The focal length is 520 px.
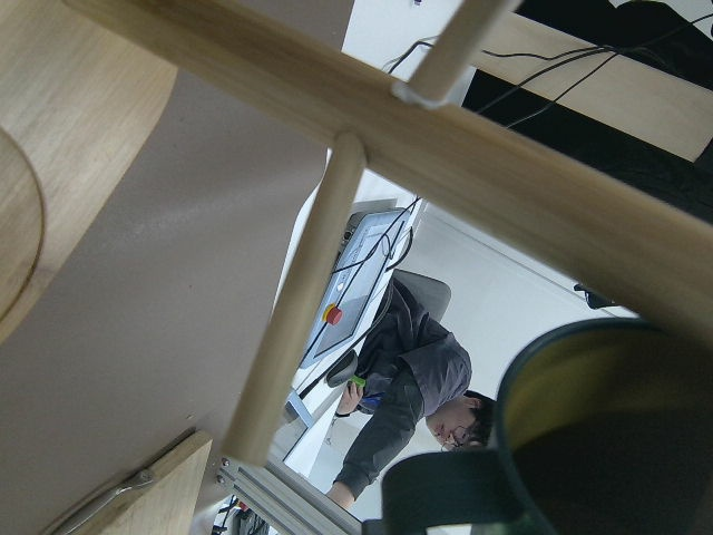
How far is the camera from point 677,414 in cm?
12.1

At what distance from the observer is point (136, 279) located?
28.6cm

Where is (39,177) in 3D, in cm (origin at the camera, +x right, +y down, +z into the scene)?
(-12.0, -3.5, 19.5)

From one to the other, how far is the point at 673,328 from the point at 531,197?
0.133 feet

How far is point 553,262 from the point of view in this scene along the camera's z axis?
0.391 feet

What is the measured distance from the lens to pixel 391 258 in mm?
1038

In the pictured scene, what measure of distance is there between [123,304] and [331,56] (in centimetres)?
21.1

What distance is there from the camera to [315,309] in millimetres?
118

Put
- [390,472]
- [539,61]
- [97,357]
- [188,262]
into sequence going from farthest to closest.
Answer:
[539,61] → [188,262] → [97,357] → [390,472]

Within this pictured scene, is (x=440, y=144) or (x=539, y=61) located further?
(x=539, y=61)

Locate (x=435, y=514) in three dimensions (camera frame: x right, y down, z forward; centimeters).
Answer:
(1.5, 4.7, 9.9)

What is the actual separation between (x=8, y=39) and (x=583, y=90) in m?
0.83

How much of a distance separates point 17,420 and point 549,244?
274 mm

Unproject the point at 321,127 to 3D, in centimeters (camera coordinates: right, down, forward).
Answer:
(-0.9, -3.7, 13.3)

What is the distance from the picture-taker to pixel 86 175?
212 mm

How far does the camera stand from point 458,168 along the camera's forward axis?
0.389ft

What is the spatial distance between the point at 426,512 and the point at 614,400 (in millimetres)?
56

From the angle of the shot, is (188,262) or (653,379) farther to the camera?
(188,262)

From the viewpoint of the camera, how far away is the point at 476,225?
0.13 metres

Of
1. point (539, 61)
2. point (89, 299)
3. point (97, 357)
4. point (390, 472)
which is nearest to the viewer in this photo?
point (390, 472)

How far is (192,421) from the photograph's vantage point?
446 mm

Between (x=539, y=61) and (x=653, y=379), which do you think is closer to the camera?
(x=653, y=379)
